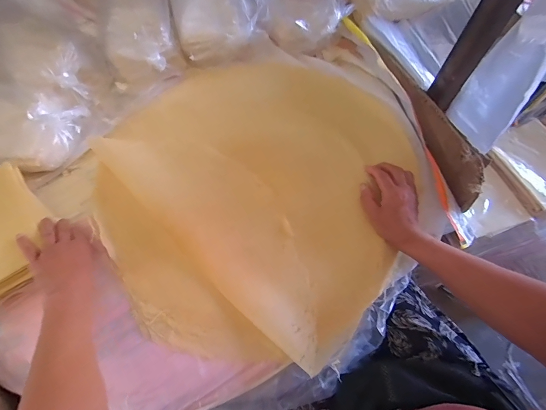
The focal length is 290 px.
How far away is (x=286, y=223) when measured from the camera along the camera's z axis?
1.566ft

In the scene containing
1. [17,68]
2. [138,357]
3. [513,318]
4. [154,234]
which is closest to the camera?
[513,318]

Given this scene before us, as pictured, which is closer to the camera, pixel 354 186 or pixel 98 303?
pixel 98 303

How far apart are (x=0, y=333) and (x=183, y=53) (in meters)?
0.591

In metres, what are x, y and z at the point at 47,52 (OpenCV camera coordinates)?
(-0.422, -0.285, 0.522)

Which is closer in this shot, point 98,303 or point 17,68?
point 98,303

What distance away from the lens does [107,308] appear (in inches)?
15.91

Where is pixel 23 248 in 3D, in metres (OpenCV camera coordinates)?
(-0.359, 0.063, 0.392)

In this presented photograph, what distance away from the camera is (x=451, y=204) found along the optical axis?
1.709 feet

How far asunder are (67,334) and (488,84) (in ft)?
2.318

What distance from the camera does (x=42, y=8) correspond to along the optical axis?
0.696m

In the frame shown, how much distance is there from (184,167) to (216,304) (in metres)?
0.251

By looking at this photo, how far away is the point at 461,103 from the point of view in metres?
0.554

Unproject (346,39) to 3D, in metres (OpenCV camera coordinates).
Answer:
(0.162, -0.371, 0.669)

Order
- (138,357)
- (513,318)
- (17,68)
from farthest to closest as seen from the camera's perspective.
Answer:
(17,68), (138,357), (513,318)

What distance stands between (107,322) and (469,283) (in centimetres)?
49.1

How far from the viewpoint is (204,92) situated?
24.30 inches

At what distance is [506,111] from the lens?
0.493 metres

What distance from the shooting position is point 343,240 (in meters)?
0.470

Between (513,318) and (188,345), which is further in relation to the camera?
(188,345)

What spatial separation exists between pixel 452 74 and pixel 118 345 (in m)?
0.683

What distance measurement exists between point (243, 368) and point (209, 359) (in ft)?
0.166

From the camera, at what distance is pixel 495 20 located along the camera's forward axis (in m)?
0.442
